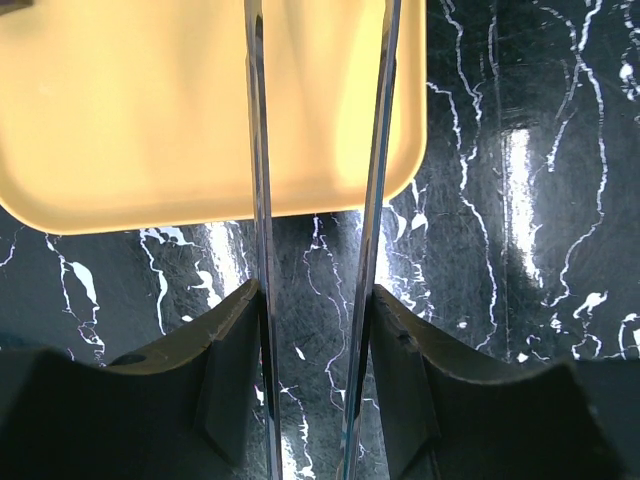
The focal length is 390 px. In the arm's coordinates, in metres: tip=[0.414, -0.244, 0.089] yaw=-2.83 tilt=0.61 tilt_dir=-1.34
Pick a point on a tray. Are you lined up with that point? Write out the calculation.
Tray: at (129, 121)
Where the gripper would land if lowered vertically: (310, 244)
Error right in the image ≈ -0.094 m
Error up in the image ≈ 0.065 m
Image right, in the arm's axes = (cos(yaw), sin(yaw)) = (cos(-2.83), sin(-2.83)) = (-0.952, -0.307)
Image up, in the arm's axes = (-sin(yaw), cos(yaw)) = (0.307, -0.952)
Move = error right × image right + error up × image up = -0.094 × (-0.952, -0.307) + 0.065 × (0.307, -0.952) = (0.109, -0.033) m
New position = tip + move = (0.414, -0.244) + (0.109, -0.033) = (0.523, -0.277) m
Length of the move = √(0.109² + (-0.033)²) = 0.114 m
Lined up (within 0.02 m)? 0.114 ≥ 0.02, so no
